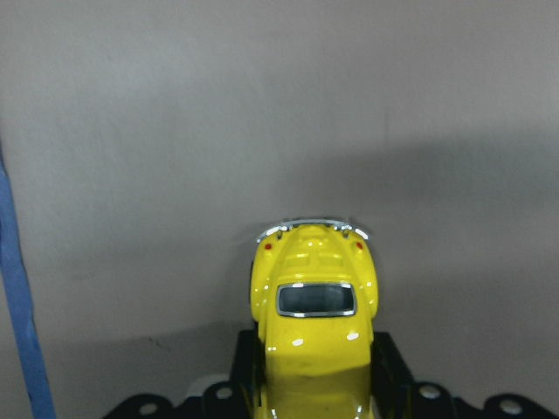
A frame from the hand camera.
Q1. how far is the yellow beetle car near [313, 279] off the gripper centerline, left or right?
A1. Measured left/right from the fingertips, the yellow beetle car near [313, 279] sits 0.002 meters to the left.

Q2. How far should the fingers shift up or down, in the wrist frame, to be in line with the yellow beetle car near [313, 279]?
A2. The TCP, moving up or down in the tool frame to center on the yellow beetle car near [313, 279], needs to go 0.037 meters up.

